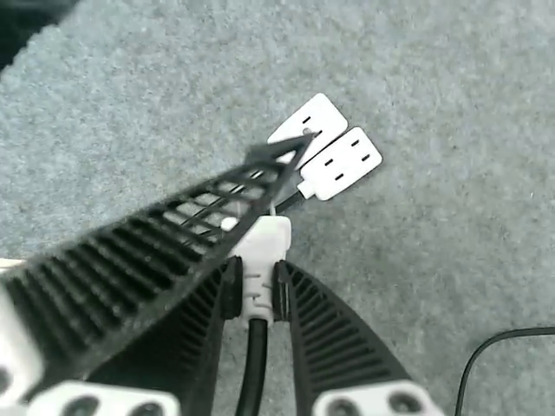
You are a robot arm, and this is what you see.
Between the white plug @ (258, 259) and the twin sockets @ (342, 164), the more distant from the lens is the twin sockets.
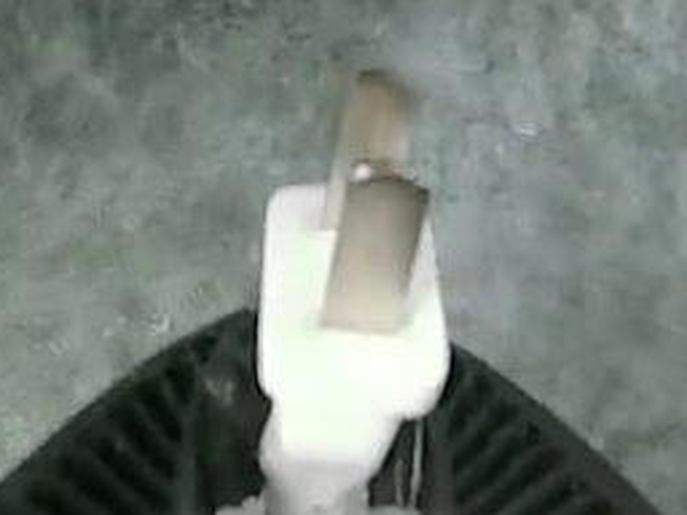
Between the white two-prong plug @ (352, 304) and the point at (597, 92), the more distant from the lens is the point at (597, 92).
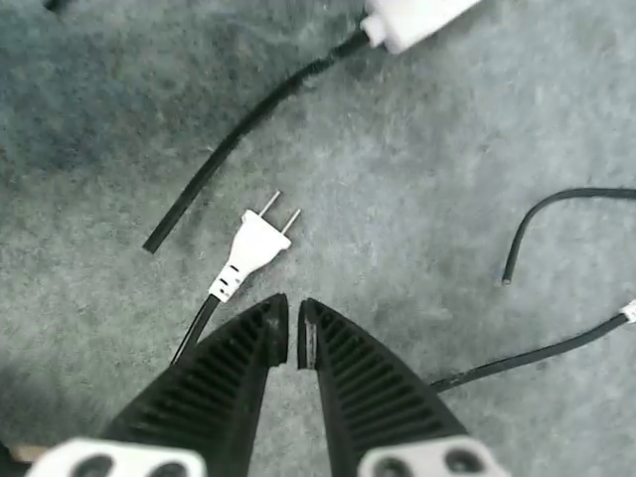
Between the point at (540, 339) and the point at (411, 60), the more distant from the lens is the point at (540, 339).
